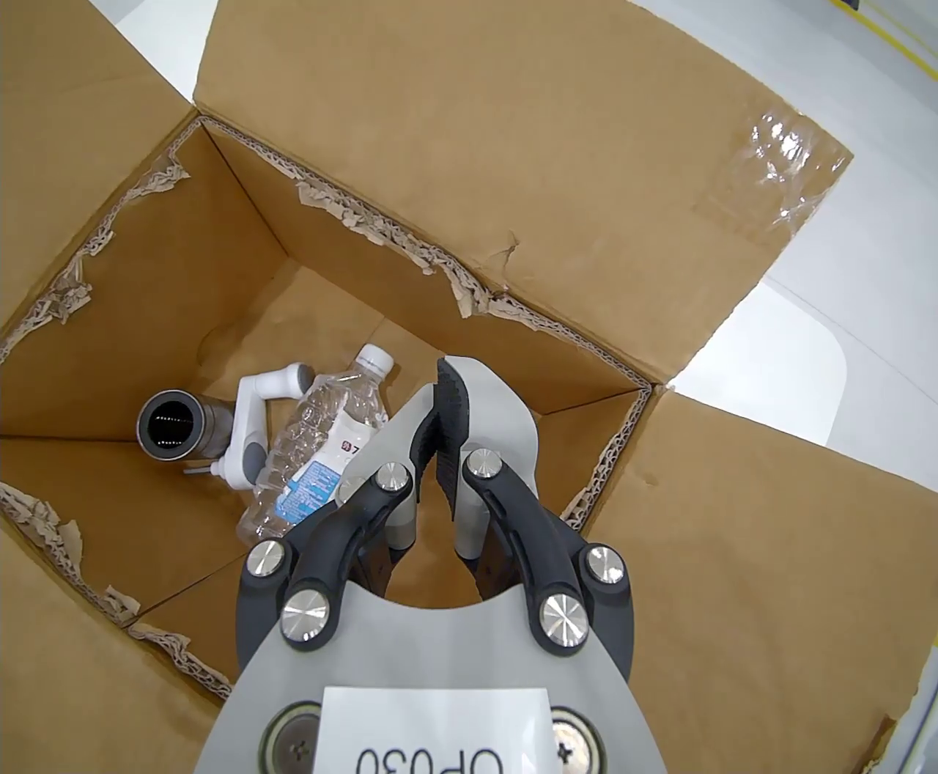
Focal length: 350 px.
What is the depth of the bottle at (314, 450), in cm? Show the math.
Real size: about 17.7 cm
Opposite edges: (248, 544), (385, 351)
Apparent size = sqrt((385 - 248)^2 + (544 - 351)^2) = 237 px
Depth = focal length * real size / apparent size = 350 * 17.7 / 237 = 26.1 cm
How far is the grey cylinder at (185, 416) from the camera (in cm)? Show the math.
Real size: about 4.7 cm
Opposite edges: (185, 391), (185, 458)
Apparent size = 458 - 391 = 67 px
Depth = focal length * real size / apparent size = 350 * 4.7 / 67 = 24.6 cm
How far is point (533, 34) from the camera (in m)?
0.135
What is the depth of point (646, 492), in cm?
15.4
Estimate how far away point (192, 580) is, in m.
0.201
